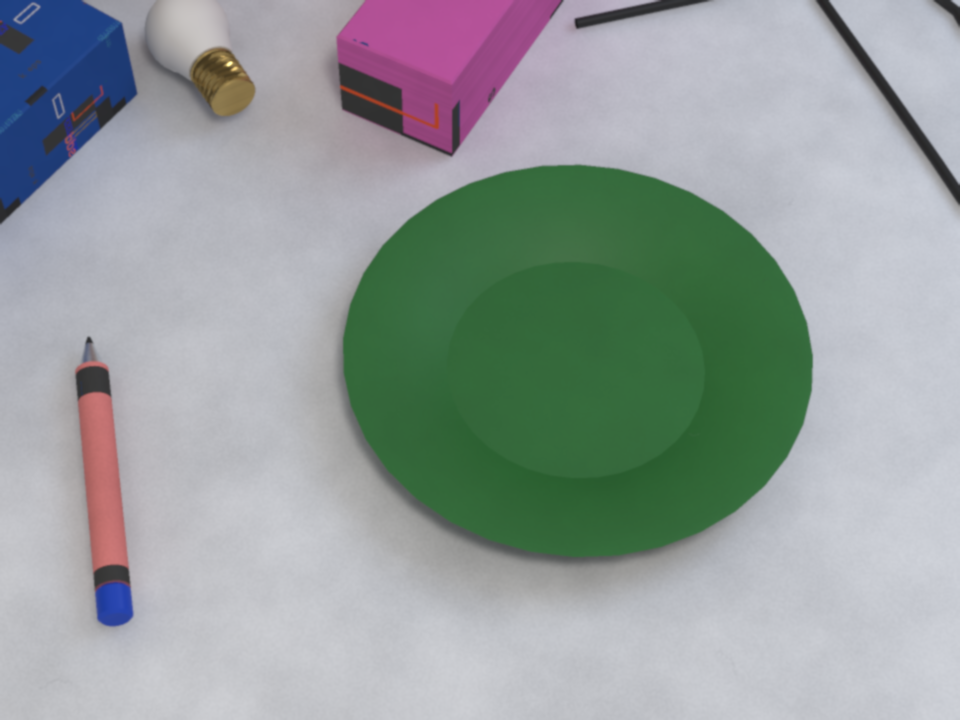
From the camera, how far is the bulb located at column 200, row 51?
=> Approximately 60.6 centimetres
From the camera, how far is pixel column 106, row 414?
=> Approximately 54.4 centimetres
From the camera, how far is the plate located at column 577, row 360?
=> Approximately 56.2 centimetres
From the camera, how far is the pen located at column 103, row 490?
=> Approximately 52.8 centimetres
From the camera, how far is pixel column 9, row 26?
=> Approximately 59.2 centimetres
From the camera, how far is pixel column 665, row 184?
=> Approximately 58.7 centimetres
I'm checking: pixel column 363, row 331 further than 20 centimetres from the camera? Return a boolean.
=> True
